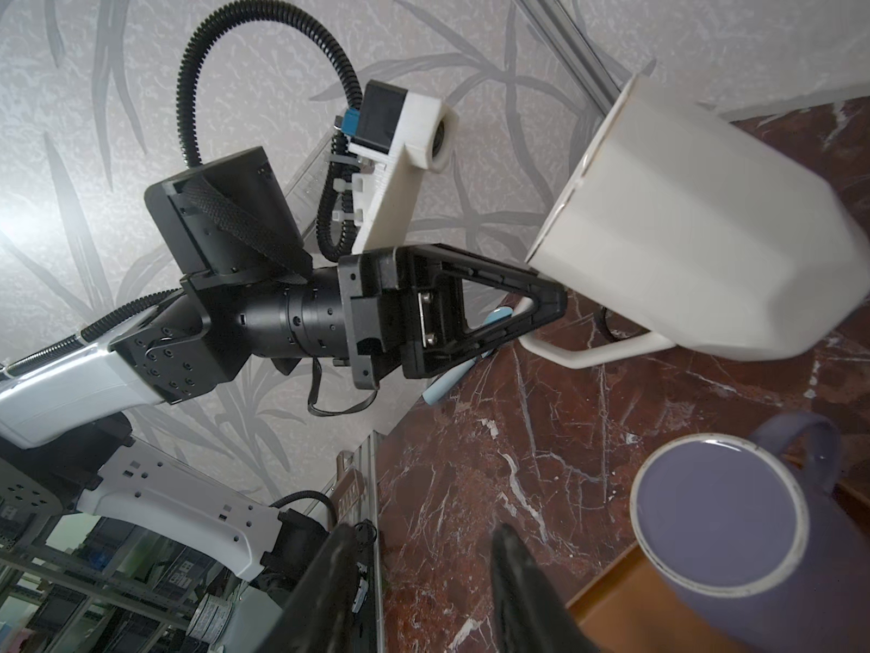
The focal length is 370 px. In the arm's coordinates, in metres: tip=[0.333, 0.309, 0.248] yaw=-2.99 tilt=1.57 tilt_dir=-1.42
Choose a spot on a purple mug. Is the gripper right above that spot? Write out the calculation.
Purple mug: pixel (723, 520)
Going straight down, the gripper lands: below the picture
Error right in the picture ~ 0.052 m
Error up in the picture ~ 0.053 m
Picture right, in the arm's axes = (cos(yaw), sin(yaw)) = (cos(-2.99), sin(-2.99)) = (-0.989, -0.151)
Picture up, in the arm's axes = (-sin(yaw), cos(yaw)) = (0.151, -0.989)
Move = error right * picture right + error up * picture up = 0.052 * (-0.989, -0.151) + 0.053 * (0.151, -0.989) = (-0.043, -0.060) m
Target = tip + move = (0.333, 0.309) + (-0.043, -0.060) = (0.290, 0.249) m
Length of the move = sqrt((-0.043)**2 + (-0.060)**2) = 0.074 m
Lined up (within 0.02 m)? 0.074 >= 0.02, so no
